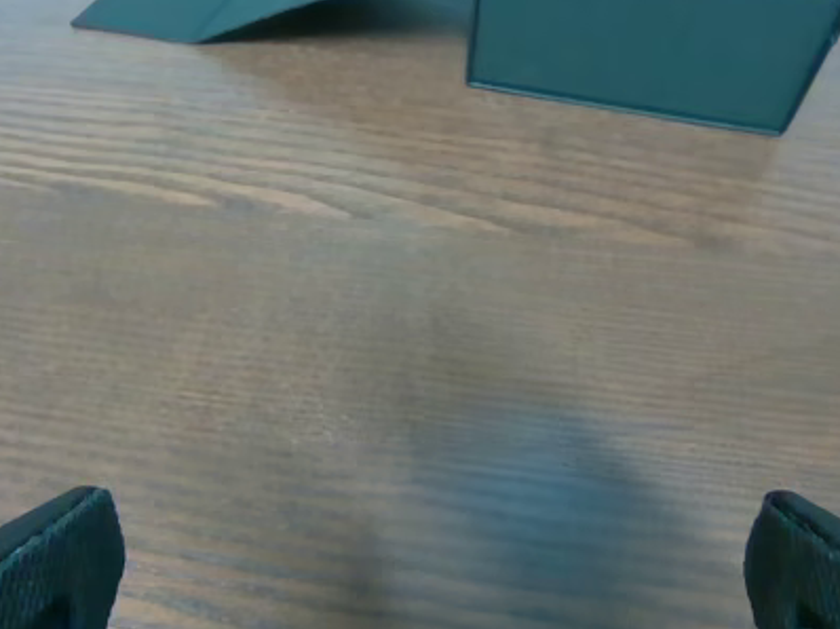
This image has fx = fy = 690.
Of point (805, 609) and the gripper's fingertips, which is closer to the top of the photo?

the gripper's fingertips

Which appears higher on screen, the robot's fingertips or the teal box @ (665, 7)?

the teal box @ (665, 7)

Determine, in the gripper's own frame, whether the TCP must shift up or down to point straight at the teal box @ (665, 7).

up

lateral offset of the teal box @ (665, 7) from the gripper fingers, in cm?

right by 12 cm

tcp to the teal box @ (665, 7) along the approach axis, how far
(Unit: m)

approx. 0.30 m

